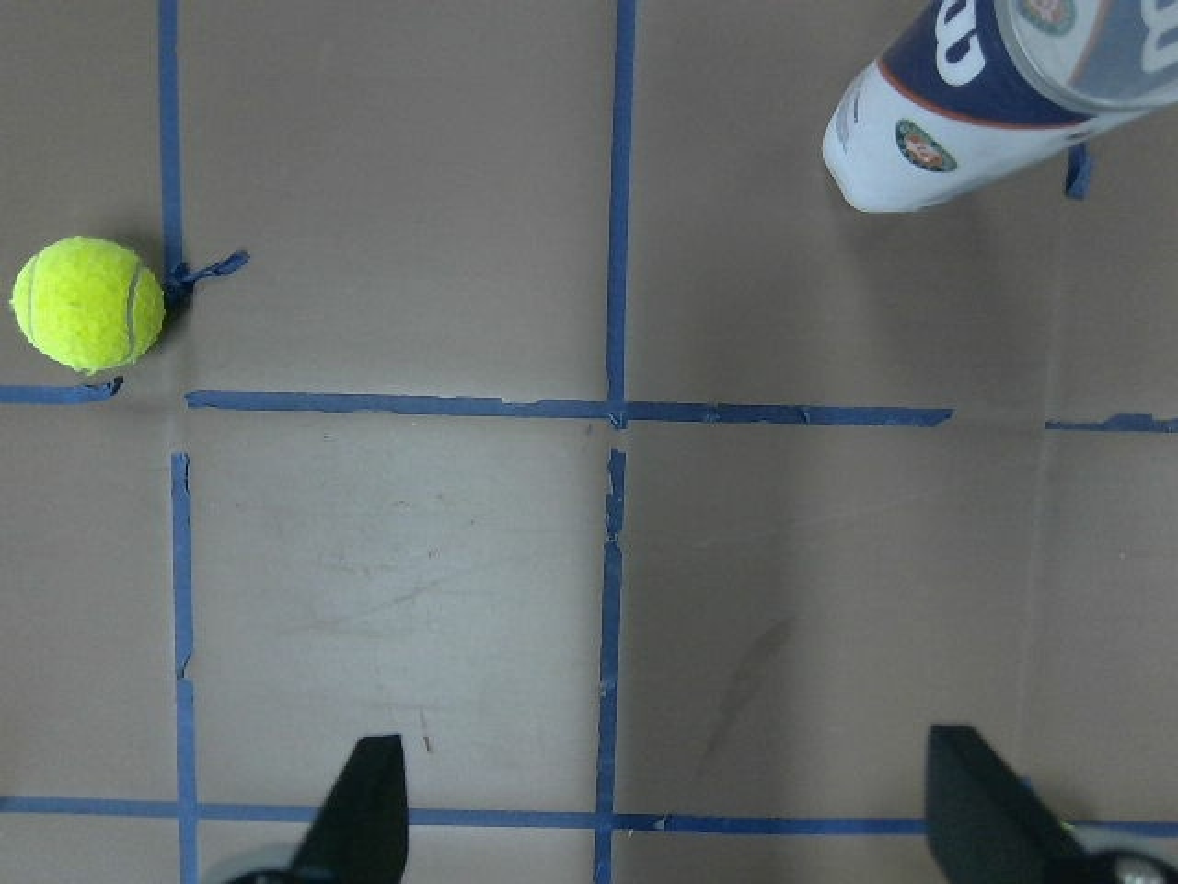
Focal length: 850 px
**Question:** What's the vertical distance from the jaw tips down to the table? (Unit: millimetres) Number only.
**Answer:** 314

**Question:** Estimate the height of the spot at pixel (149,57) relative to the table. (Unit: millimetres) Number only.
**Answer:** 0

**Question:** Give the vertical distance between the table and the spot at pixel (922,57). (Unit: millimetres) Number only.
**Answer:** 144

